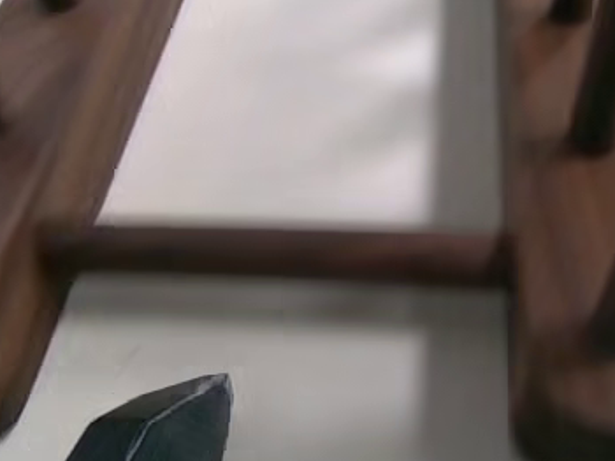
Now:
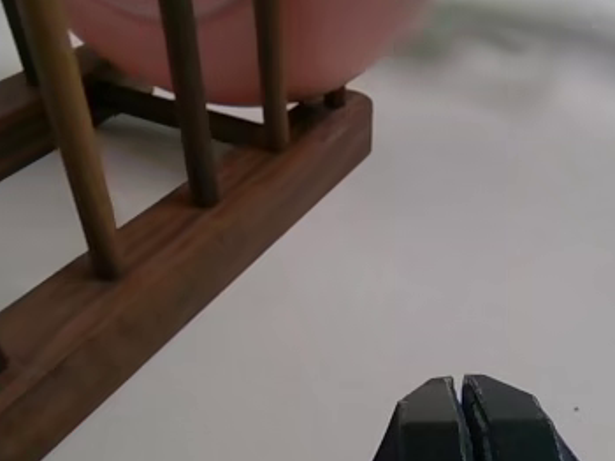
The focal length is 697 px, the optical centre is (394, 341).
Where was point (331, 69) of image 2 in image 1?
out of view
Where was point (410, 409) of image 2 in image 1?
on the gripper
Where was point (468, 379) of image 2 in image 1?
on the gripper
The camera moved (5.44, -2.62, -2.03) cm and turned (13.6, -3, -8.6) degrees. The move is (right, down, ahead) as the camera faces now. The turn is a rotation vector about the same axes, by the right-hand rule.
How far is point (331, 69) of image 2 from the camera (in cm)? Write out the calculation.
In image 1: out of view, so can't triangulate
Depth ≈ 21.5 cm
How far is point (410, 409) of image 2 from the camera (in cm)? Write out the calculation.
In image 1: it moves with the camera, so can't triangulate
Depth ≈ 8.4 cm
